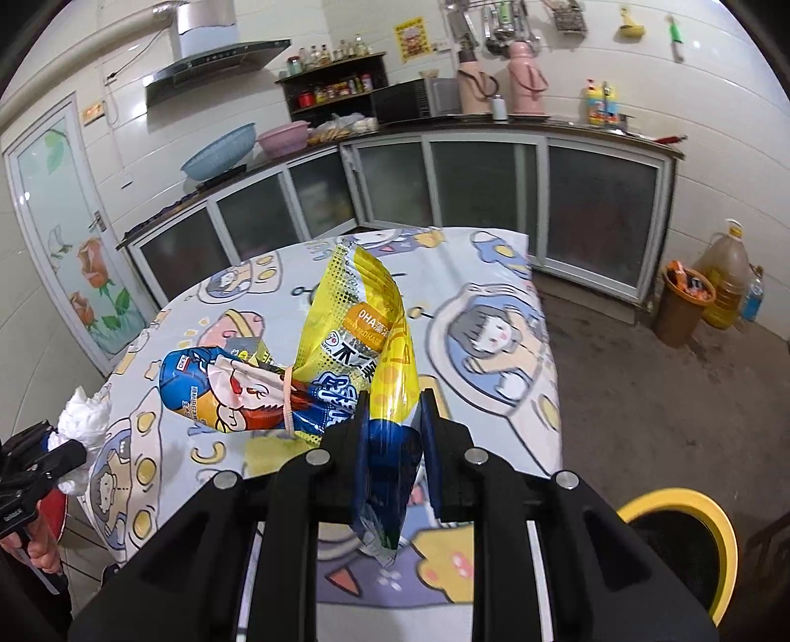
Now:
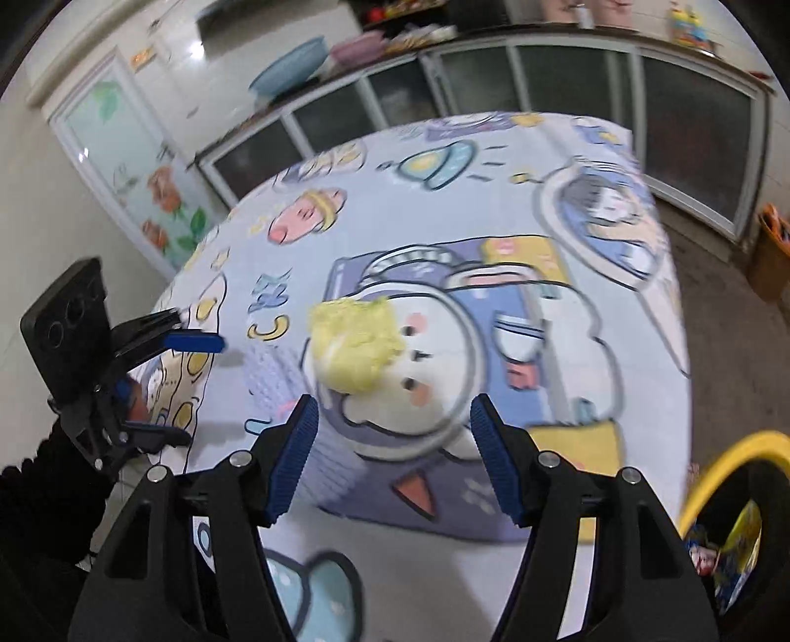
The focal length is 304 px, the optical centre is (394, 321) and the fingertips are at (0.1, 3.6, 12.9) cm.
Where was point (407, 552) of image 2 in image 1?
[346, 618]
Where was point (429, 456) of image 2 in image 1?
[349, 555]
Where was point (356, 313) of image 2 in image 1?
[282, 449]
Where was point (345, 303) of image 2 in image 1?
[272, 438]
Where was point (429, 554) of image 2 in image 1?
[362, 618]
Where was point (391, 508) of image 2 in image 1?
[329, 592]
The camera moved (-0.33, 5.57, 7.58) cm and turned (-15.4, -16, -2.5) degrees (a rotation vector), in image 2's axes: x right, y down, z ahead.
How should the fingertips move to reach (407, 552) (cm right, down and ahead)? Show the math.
Same point in image 1: (346, 618)
Lens distortion: too large to triangulate
Depth ≈ 14.0 cm
Right of the camera ≈ 0.7 cm
Down from the camera ≈ 13.5 cm
Offset = (right, down, depth) - fingertips = (0.7, 13.5, 14.0) - (0.1, 3.6, 12.9) = (0.6, 9.9, 1.1) cm
Between the fingers? no
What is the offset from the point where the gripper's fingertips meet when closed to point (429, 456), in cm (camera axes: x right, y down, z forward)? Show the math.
Same point in image 1: (349, 555)
Lens distortion: too large to triangulate
Depth ≈ 17.9 cm
Right of the camera ≈ 2.2 cm
Down from the camera ≈ 8.6 cm
Offset = (right, down, depth) - fingertips = (2.2, 8.6, 17.9) - (0.1, 3.6, 12.9) = (2.1, 5.0, 5.0) cm
Between the fingers? no
